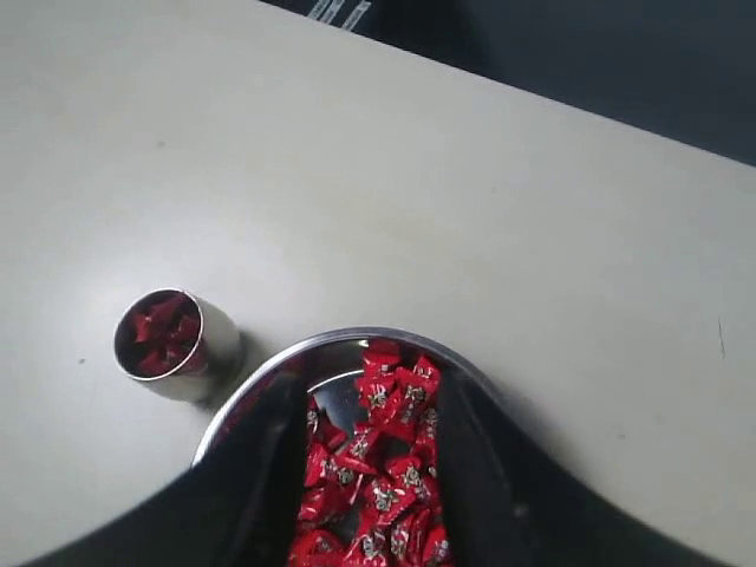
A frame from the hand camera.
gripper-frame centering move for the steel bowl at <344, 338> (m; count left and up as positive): (0.02, -0.13)
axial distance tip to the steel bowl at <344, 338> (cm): 27
